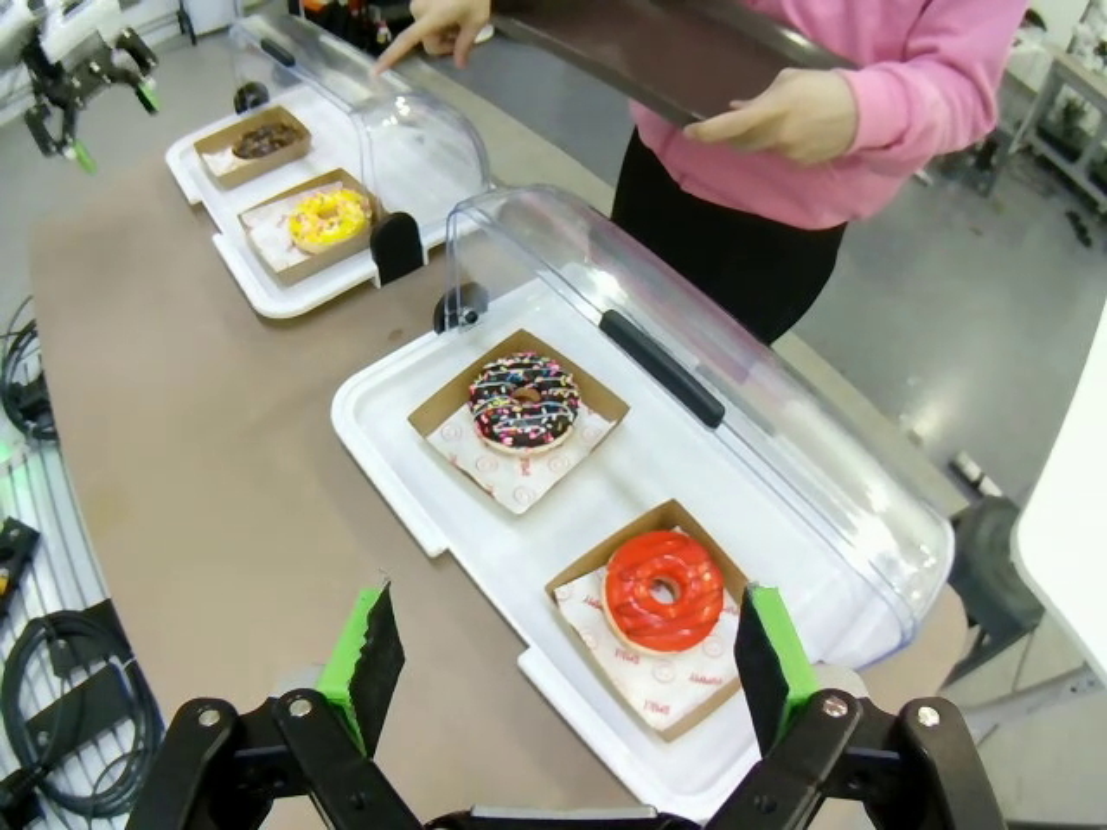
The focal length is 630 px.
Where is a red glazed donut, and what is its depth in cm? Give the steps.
Pixel: (663, 557)
Endpoints: (664, 531), (664, 651)
Size in the image = 651 - 531 = 120 px
True size: about 9.0 cm
Distance = focal length * true size / size in the image = 630 * 9.0 / 120 = 47.2 cm
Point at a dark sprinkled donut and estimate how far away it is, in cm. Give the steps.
Pixel: (524, 398)
Endpoints: (472, 416), (577, 389)
Size in the image = sqrt((577 - 472)^2 + (416 - 389)^2) = 108 px
True size: about 9.1 cm
Distance = focal length * true size / size in the image = 630 * 9.1 / 108 = 53.1 cm
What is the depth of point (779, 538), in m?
0.508
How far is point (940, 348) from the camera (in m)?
1.963
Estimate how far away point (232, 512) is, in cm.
48.1
